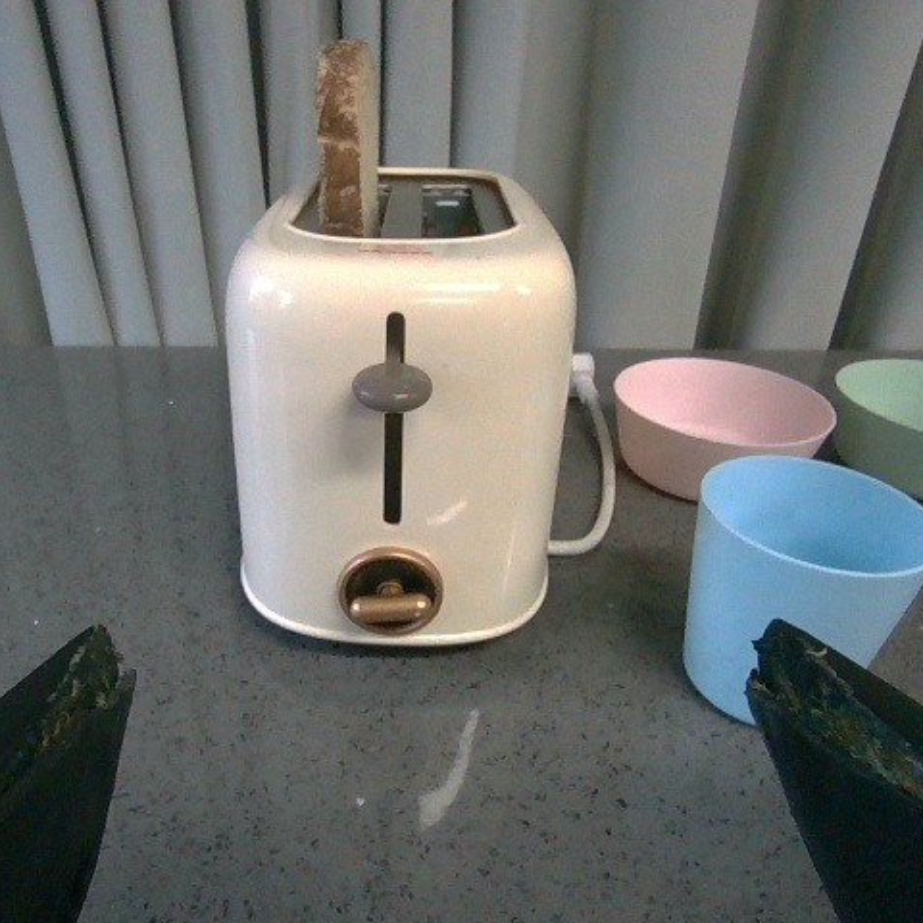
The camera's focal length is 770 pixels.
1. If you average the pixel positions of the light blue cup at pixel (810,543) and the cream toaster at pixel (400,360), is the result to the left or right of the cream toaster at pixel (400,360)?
right
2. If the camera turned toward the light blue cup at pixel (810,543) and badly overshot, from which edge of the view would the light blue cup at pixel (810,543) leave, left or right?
left
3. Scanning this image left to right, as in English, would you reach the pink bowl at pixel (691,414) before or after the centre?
after
